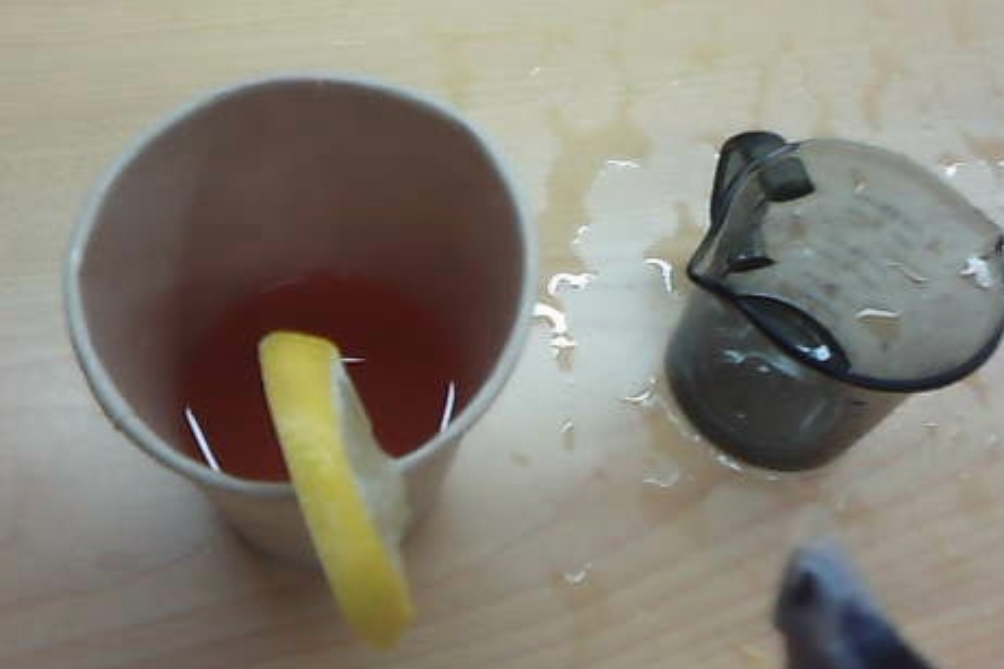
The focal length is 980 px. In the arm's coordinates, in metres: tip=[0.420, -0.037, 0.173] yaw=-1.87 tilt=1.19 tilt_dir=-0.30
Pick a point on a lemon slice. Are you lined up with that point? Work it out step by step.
Lemon slice: pixel (335, 485)
Where the gripper would land if it went straight down: (370, 665)
Error right in the picture ≈ -0.004 m
Error up in the picture ≈ 0.017 m
Picture right, in the arm's axes = (cos(yaw), sin(yaw)) = (cos(-1.87), sin(-1.87)) = (-0.295, -0.956)
Picture up, in the arm's axes = (-sin(yaw), cos(yaw)) = (0.956, -0.295)
Move = error right × picture right + error up × picture up = -0.004 × (-0.295, -0.956) + 0.017 × (0.956, -0.295) = (0.017, -0.001) m
Goal = tip + move = (0.420, -0.037) + (0.017, -0.001) = (0.437, -0.038) m
Length of the move = √(0.017² + (-0.001)²) = 0.017 m
Lined up (within 0.02 m)? 0.017 < 0.02, so yes
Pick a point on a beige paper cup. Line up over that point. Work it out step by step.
Beige paper cup: pixel (153, 213)
Where the gripper would land if it went straight down: (370, 665)
Error right in the picture ≈ -0.042 m
Error up in the picture ≈ 0.073 m
Picture right, in the arm's axes = (cos(yaw), sin(yaw)) = (cos(-1.87), sin(-1.87)) = (-0.295, -0.956)
Picture up, in the arm's axes = (-sin(yaw), cos(yaw)) = (0.956, -0.295)
Move = error right × picture right + error up × picture up = -0.042 × (-0.295, -0.956) + 0.073 × (0.956, -0.295) = (0.082, 0.019) m
Goal = tip + move = (0.420, -0.037) + (0.082, 0.019) = (0.502, -0.018) m
Length of the move = √(0.082² + 0.019²) = 0.084 m
Lined up to begin with (within 0.02 m)? 0.084 ≥ 0.02, so no
